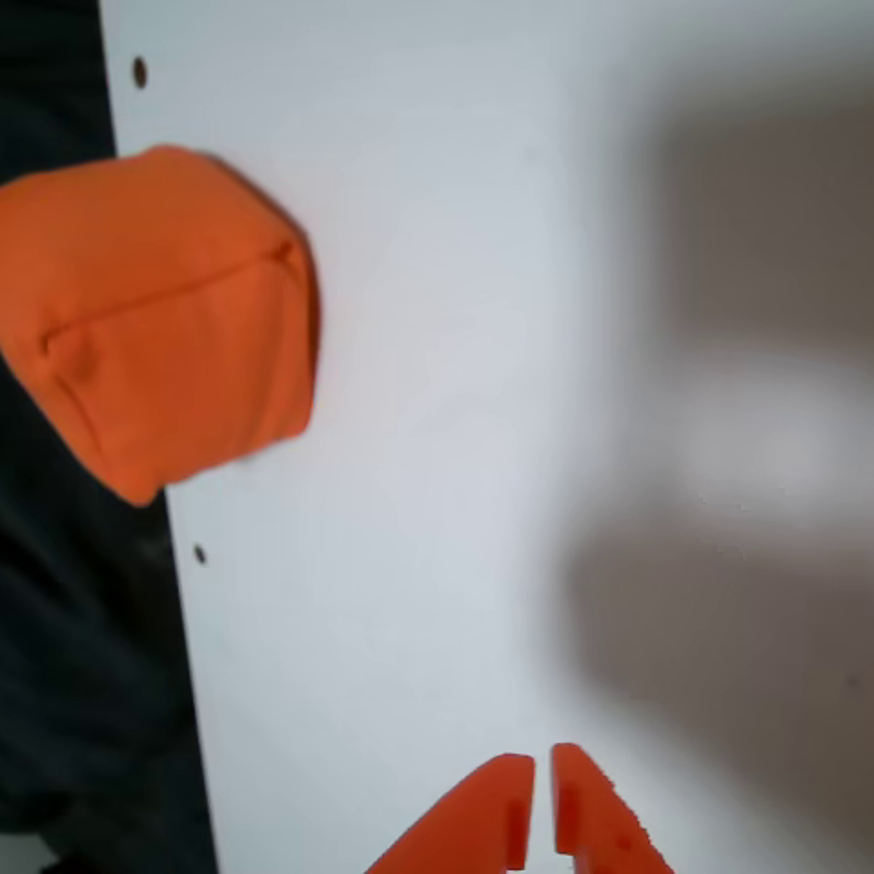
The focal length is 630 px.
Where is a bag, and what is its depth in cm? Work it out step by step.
Location: (146, 308)
Endpoints: (92, 163), (228, 461)
Size in the image = √((228 - 92)² + (461 - 163)²) = 328 px
Real size ≈ 7.1 cm
Distance = focal length · real size / size in the image = 630 · 7.1 / 328 = 13.6 cm
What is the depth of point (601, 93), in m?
0.095
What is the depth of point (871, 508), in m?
0.091
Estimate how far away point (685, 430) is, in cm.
10.3
